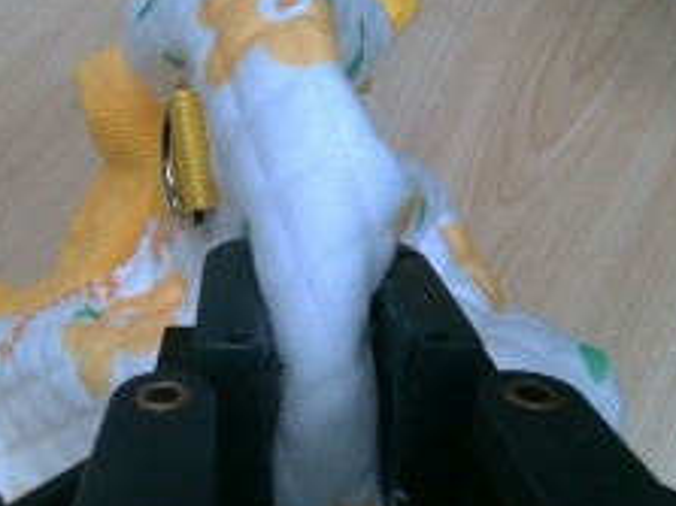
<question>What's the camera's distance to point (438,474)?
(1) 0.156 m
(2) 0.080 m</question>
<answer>2</answer>
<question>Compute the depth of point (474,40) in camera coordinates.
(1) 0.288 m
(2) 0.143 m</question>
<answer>1</answer>
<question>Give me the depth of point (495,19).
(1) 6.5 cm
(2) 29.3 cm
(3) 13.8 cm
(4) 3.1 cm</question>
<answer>2</answer>
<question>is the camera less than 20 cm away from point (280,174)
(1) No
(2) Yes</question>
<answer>2</answer>
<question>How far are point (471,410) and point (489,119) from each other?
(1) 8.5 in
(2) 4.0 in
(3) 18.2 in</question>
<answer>1</answer>
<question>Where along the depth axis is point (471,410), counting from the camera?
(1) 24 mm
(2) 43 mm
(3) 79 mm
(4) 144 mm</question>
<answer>3</answer>
